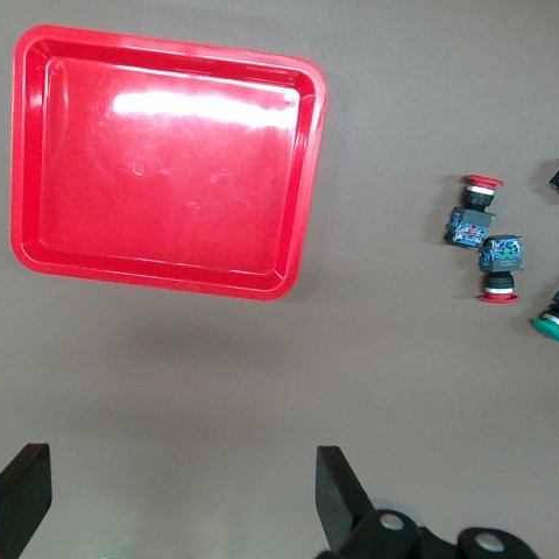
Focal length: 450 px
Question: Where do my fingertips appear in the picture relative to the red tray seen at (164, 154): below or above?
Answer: below

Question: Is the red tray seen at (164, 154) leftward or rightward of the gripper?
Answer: left

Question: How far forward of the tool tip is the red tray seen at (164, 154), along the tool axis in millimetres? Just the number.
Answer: 370

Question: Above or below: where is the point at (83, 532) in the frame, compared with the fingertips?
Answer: below

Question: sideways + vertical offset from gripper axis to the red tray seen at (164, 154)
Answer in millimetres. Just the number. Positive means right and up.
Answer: (-46, 180)

